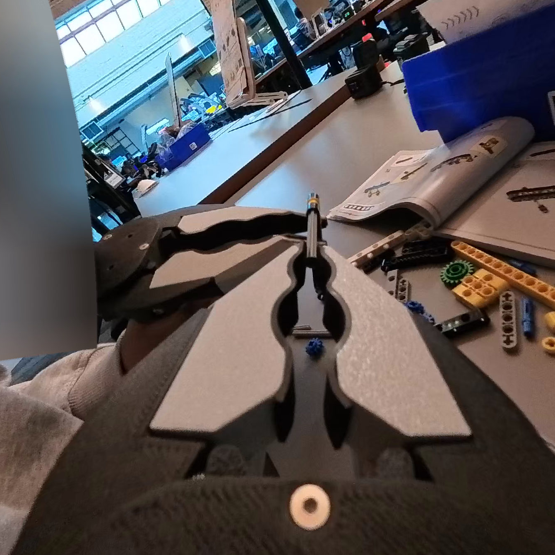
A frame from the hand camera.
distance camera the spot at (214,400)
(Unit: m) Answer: 0.072 m, roughly.
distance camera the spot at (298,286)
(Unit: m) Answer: 0.129 m, roughly.
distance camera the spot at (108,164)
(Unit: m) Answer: 2.516 m, roughly.
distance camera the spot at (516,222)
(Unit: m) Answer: 0.211 m, roughly.
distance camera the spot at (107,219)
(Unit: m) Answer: 2.202 m, roughly.
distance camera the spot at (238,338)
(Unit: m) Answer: 0.087 m, roughly.
